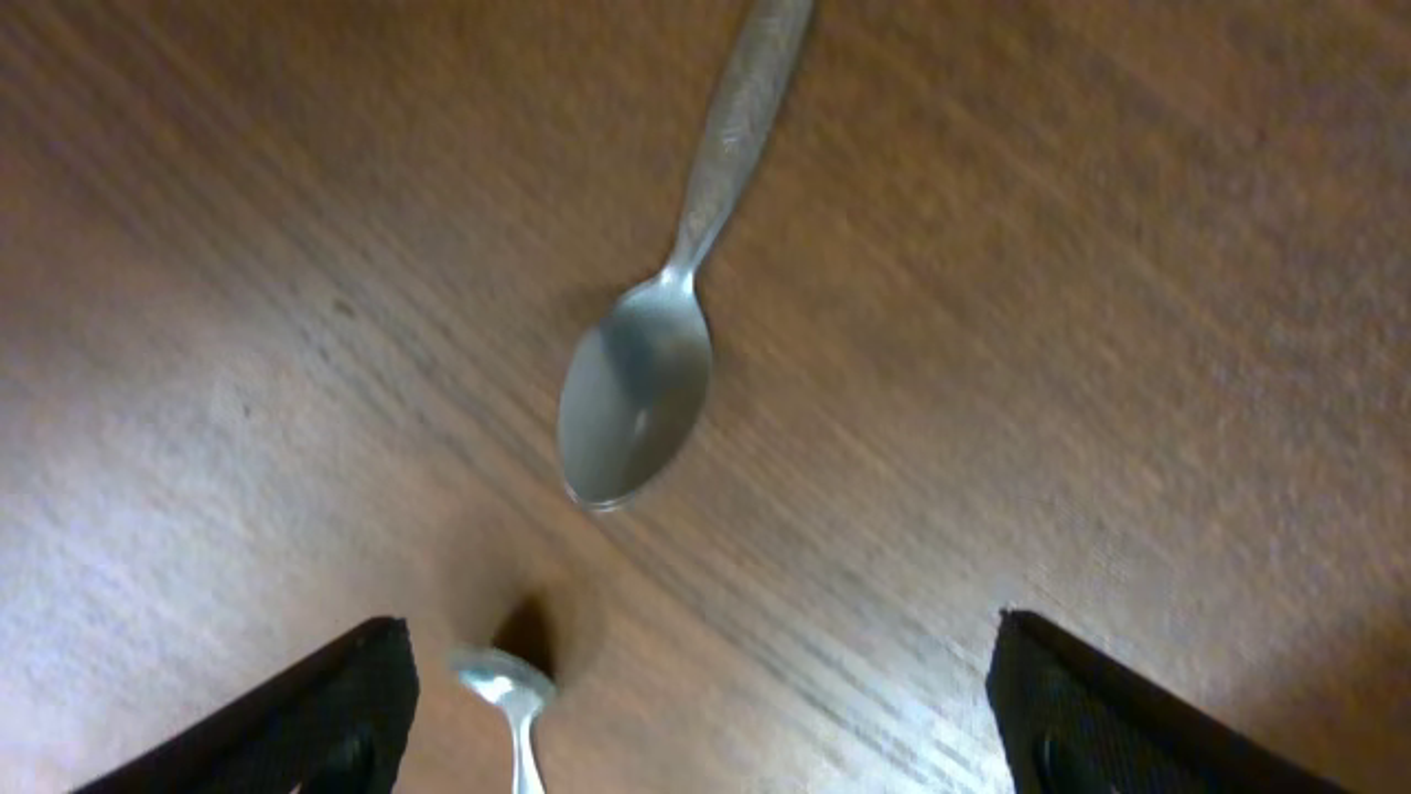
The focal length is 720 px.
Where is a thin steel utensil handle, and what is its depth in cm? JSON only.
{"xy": [772, 36], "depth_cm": 12.5}
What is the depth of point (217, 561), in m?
0.193
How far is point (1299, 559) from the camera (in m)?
0.141
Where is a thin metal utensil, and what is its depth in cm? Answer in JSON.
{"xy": [640, 371], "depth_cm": 15.2}
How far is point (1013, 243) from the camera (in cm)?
13.0
